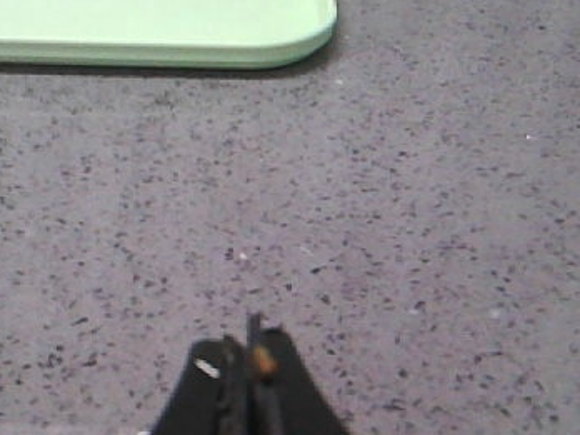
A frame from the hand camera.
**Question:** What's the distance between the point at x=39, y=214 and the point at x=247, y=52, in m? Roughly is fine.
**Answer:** Roughly 0.10 m in a straight line.

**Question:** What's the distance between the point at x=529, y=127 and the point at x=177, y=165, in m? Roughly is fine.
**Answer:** Roughly 0.12 m in a straight line.

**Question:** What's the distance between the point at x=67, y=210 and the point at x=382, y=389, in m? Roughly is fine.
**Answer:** Roughly 0.10 m in a straight line.

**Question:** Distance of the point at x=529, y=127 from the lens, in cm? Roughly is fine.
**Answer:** About 28 cm from the camera.

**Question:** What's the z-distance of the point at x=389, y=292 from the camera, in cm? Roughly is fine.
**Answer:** About 21 cm from the camera.

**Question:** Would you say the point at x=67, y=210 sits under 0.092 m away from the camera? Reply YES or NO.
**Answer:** NO

